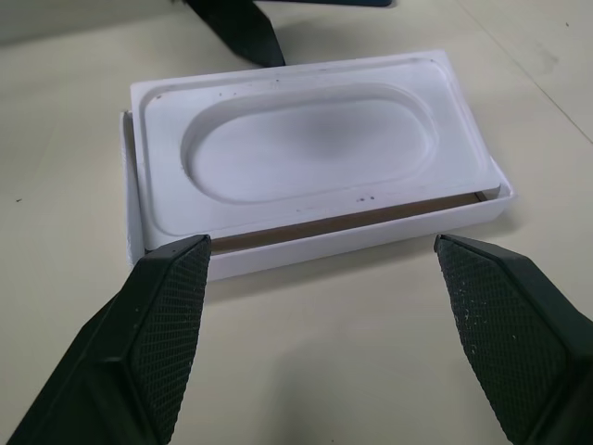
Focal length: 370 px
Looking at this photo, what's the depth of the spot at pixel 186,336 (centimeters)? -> It's 8.0 centimeters away.
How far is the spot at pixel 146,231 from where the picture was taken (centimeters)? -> Looks like 14.6 centimeters.
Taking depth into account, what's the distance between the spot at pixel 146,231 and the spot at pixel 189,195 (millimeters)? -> That's roughly 23 millimeters.
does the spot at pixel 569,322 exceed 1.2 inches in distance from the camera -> Yes
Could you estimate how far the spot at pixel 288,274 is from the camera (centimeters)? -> About 16.0 centimeters.
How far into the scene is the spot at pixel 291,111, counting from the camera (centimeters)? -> About 18.9 centimeters.
